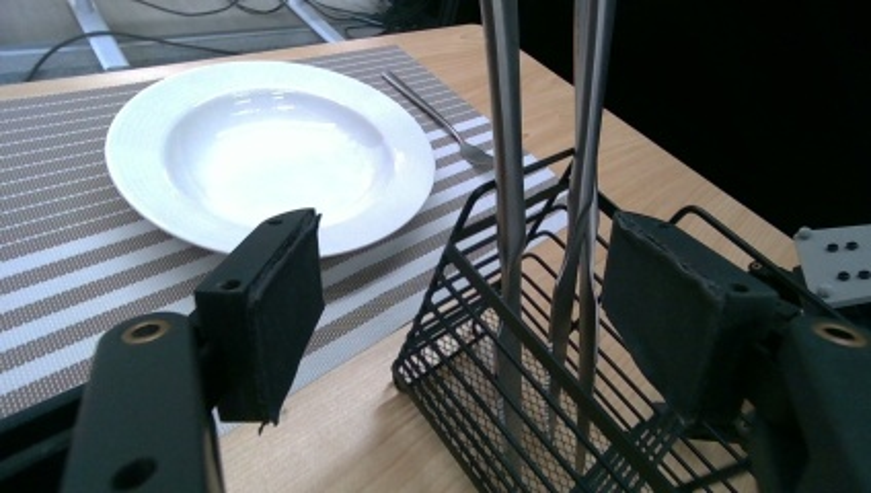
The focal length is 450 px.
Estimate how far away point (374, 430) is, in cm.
22.9
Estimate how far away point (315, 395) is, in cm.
23.3
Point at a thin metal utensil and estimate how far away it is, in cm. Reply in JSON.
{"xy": [590, 81], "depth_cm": 15.2}
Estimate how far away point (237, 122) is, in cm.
33.9
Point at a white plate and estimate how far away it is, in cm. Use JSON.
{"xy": [245, 140], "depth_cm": 33.6}
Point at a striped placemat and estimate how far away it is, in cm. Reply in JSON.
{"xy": [97, 270], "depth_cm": 25.0}
